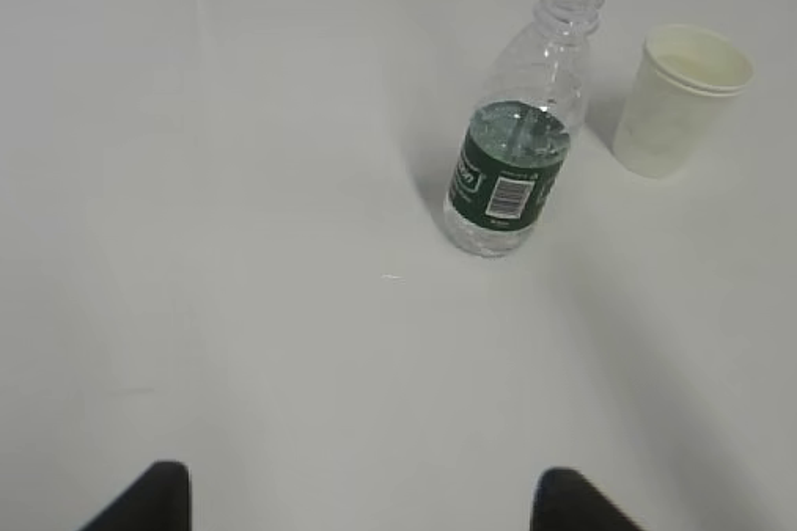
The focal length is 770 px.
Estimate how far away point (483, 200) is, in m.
0.416
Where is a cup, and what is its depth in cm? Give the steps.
Location: (692, 73)
Endpoints: (637, 72), (710, 130)
Size in pixels = sqrt((710 - 637)**2 + (130 - 72)**2) = 93 px
Real size ~ 5.8 cm
Depth = focal length * real size / size in pixels = 770 * 5.8 / 93 = 48.0 cm
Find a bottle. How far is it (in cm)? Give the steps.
Location: (528, 118)
Endpoints: (483, 93), (573, 133)
Size in pixels = sqrt((573 - 483)**2 + (133 - 93)**2) = 98 px
Real size ~ 5.0 cm
Depth = focal length * real size / size in pixels = 770 * 5.0 / 98 = 39.3 cm
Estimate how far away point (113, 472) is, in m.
0.355
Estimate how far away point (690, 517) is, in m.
0.374
